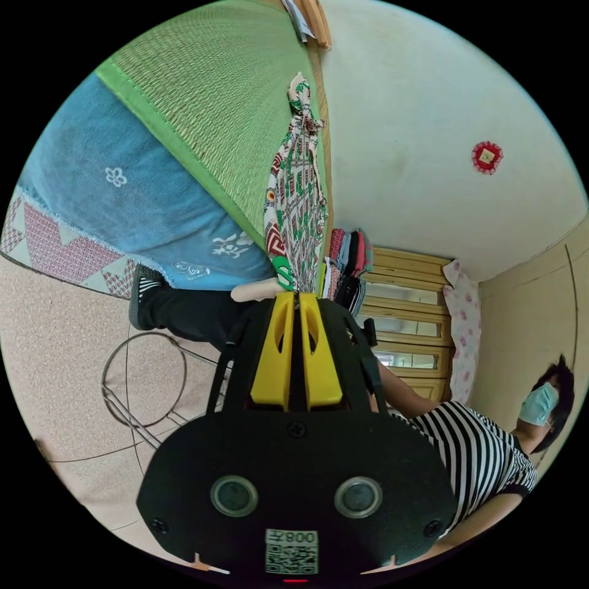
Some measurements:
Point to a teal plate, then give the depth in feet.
This photo doesn't show any teal plate.
i need the depth for the garment near (295, 202)
Give it in feet.
The camera is separated from the garment near (295, 202) by 1.2 feet.
I want to know how far the wooden cabinet near (404, 306) is from the camera. Give it in feet.
The depth at the wooden cabinet near (404, 306) is 5.7 feet.
